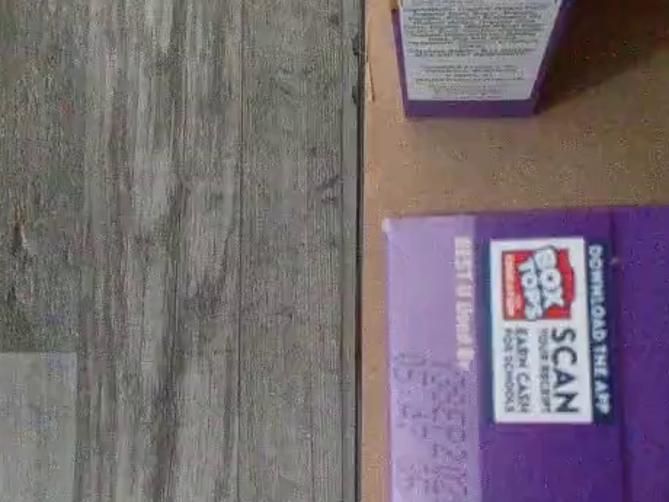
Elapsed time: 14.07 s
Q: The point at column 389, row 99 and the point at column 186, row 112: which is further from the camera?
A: point at column 186, row 112
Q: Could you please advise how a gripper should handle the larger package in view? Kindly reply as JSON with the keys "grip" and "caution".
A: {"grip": "hold it gently by two opposite sides", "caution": "avoid squeezing hard, as the packaging could be crushed"}
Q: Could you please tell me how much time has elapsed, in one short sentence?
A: The elapsed time is 14.07 s.
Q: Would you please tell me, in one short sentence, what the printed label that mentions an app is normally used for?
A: It tells shoppers to download an app and scan their receipt to earn cash for schools.
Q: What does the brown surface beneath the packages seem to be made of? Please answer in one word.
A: Cardboard
